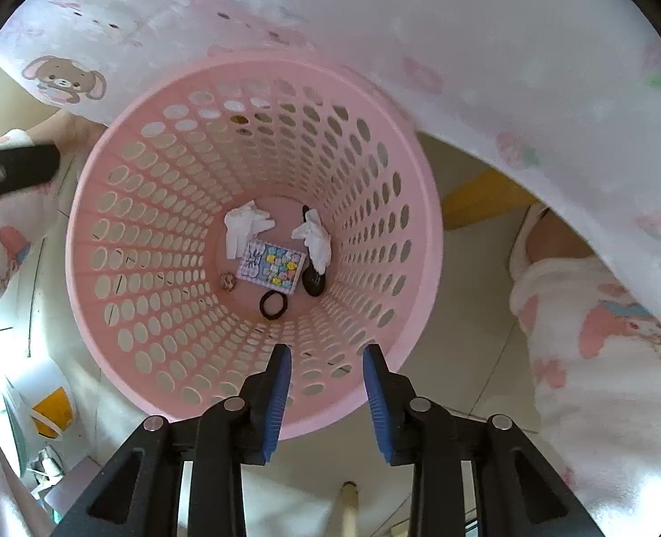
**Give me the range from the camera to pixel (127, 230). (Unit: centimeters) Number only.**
18.0

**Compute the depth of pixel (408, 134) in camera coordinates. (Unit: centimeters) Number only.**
13.9

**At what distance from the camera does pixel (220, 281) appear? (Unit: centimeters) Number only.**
33.7

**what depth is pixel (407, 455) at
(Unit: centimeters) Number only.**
6.1

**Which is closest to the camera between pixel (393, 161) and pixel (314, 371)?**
pixel (393, 161)

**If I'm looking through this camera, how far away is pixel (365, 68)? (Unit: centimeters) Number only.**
11.5

